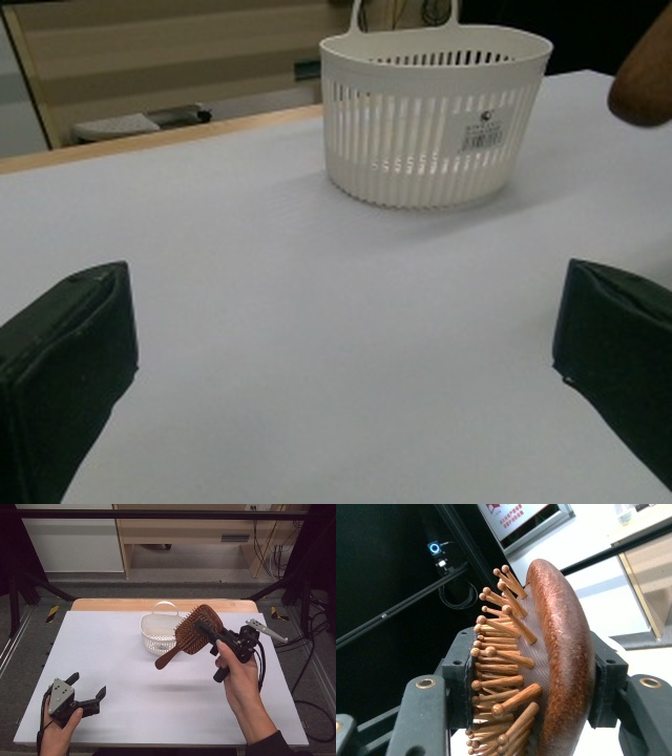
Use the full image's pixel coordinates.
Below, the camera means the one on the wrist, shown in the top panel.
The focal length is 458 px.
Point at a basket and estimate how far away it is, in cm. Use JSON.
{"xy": [429, 112], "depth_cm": 28.2}
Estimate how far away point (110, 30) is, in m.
1.246
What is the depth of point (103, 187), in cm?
37.1
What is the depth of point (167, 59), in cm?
135.9
